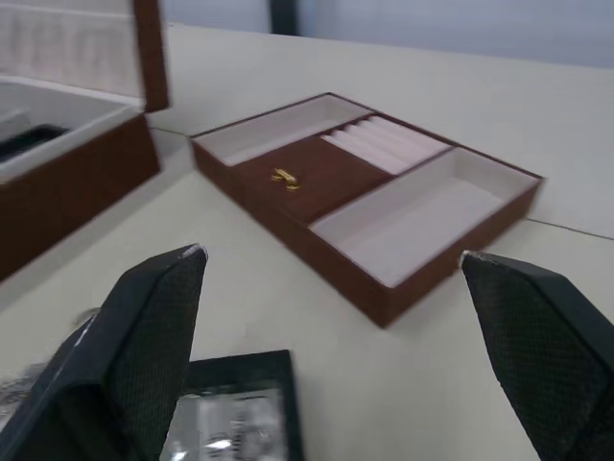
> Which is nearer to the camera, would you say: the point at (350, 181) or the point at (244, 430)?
the point at (244, 430)
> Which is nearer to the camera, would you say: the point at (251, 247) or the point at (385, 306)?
the point at (385, 306)
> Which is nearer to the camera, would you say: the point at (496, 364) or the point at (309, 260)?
the point at (496, 364)
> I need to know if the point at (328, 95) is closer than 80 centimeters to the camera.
yes
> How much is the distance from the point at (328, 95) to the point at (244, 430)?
approximately 31.3 centimeters
